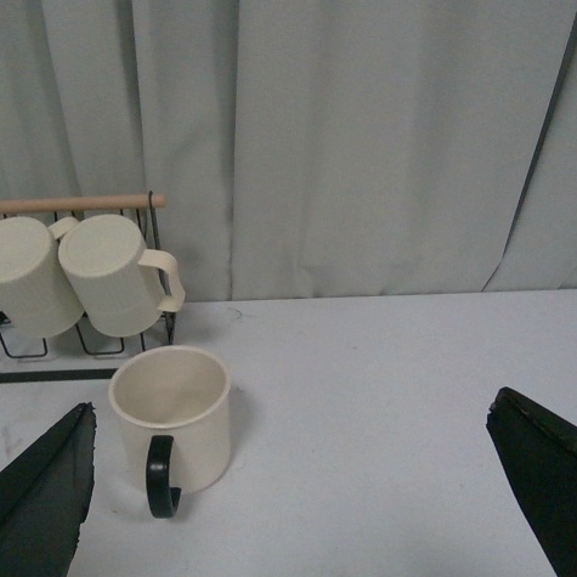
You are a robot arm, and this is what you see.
The width across the cup located at (x=169, y=391) works out to 82 mm.
Based on the photo, the length of the cup located at (x=169, y=391) is estimated at 119 mm.
